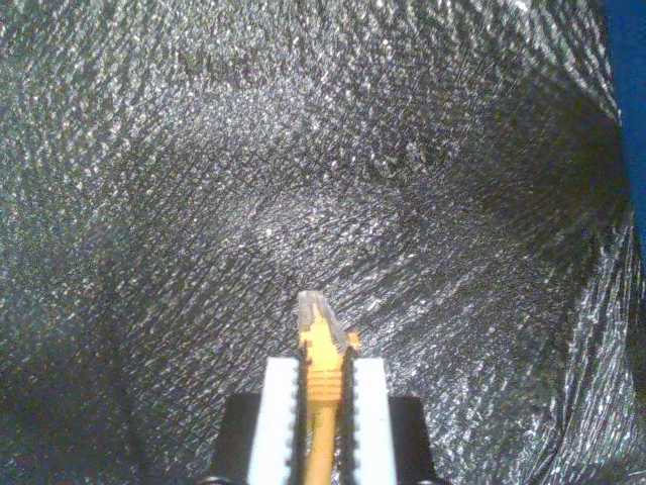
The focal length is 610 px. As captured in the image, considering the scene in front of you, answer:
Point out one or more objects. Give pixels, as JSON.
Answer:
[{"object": "clear plug", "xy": [315, 312]}, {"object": "yellow-orange cable", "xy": [321, 388]}]

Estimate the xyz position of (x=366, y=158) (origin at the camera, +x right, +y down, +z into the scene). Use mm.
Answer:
(23, -51, 385)

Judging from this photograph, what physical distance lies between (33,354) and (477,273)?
27.0 cm

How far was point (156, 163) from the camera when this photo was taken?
1.203ft

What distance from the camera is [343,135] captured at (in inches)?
15.11

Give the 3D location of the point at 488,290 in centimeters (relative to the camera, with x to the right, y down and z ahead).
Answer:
(10.0, 3.2, 39.2)

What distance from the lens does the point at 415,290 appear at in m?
0.386

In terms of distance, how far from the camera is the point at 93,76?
0.362m

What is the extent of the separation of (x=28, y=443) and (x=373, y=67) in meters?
0.303

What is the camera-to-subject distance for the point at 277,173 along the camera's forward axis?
1.237 feet

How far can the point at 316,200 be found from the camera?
380 mm

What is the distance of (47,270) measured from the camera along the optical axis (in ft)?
1.174

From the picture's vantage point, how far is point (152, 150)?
0.366m

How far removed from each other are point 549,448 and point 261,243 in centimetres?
22.4

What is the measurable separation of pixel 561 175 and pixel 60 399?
1.105 feet
